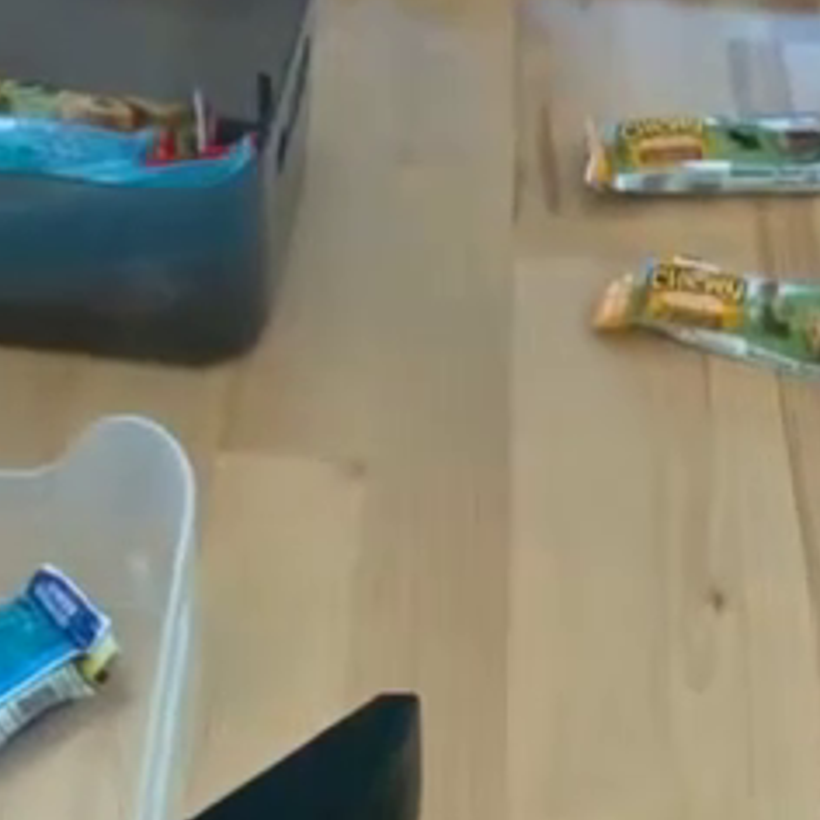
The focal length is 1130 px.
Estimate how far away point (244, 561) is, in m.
0.345
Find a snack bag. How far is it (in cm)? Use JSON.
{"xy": [800, 328], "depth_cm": 39.7}
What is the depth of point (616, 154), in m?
0.441
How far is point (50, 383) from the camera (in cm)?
37.4
